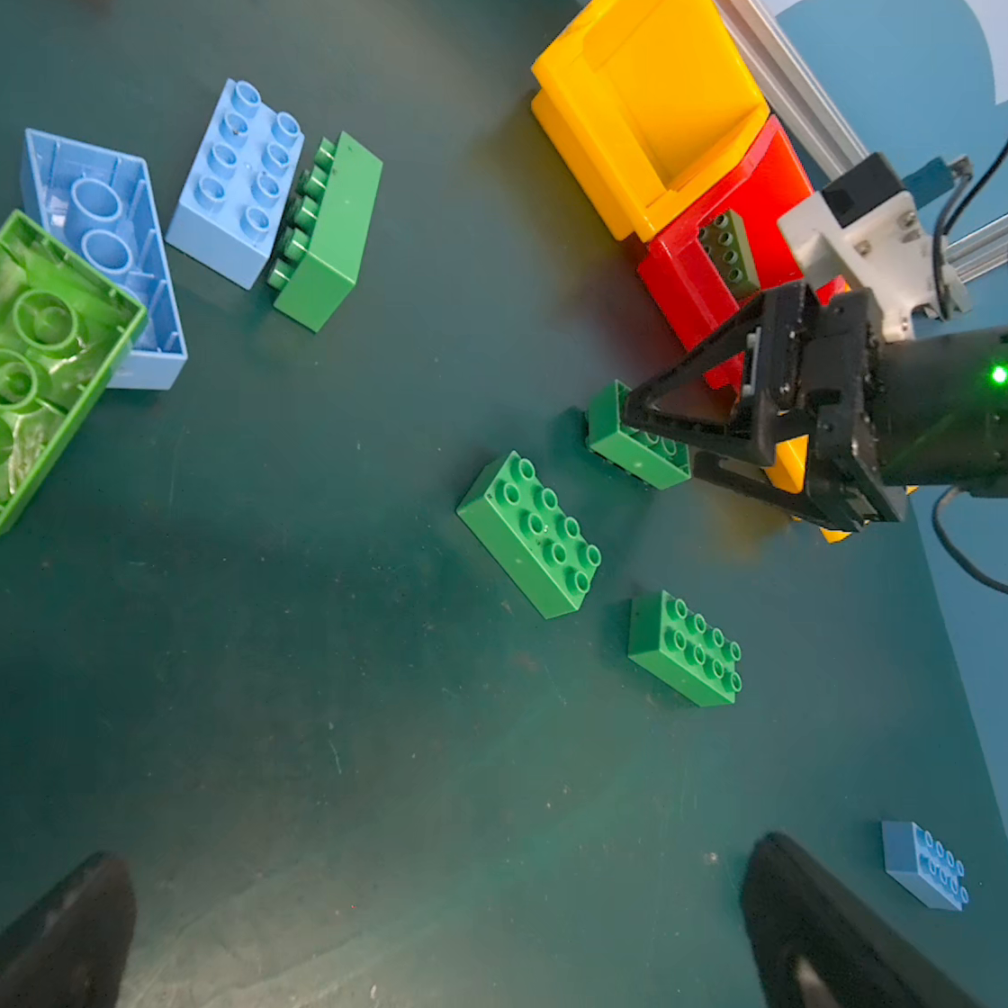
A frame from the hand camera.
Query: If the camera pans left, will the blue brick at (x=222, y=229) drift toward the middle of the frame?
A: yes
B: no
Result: A
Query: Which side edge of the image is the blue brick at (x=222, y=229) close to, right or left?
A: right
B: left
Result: B
